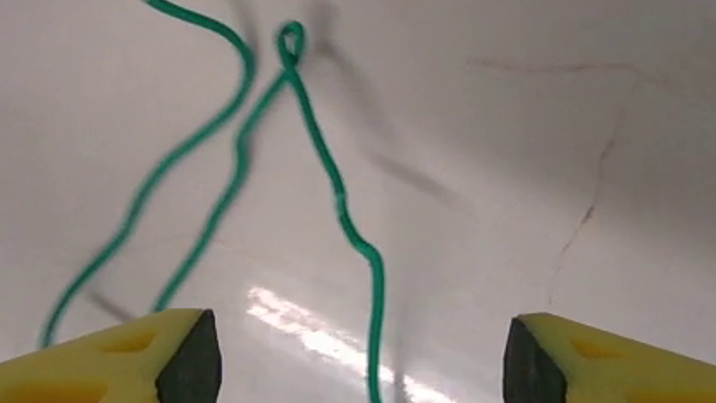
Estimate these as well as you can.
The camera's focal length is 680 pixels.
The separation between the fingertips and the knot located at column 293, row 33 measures 100 mm.
